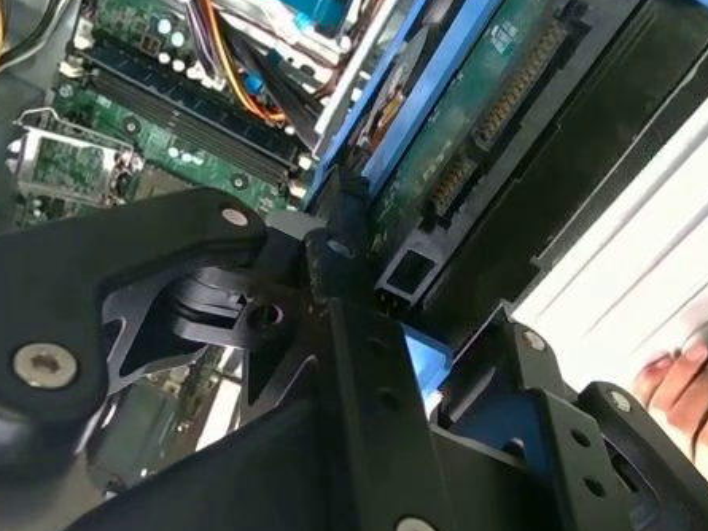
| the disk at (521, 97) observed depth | 11.4 cm |
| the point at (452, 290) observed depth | 12.9 cm |
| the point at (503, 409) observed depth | 11.0 cm |
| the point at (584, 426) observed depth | 9.9 cm |
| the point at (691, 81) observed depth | 10.5 cm |
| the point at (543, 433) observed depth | 9.5 cm |
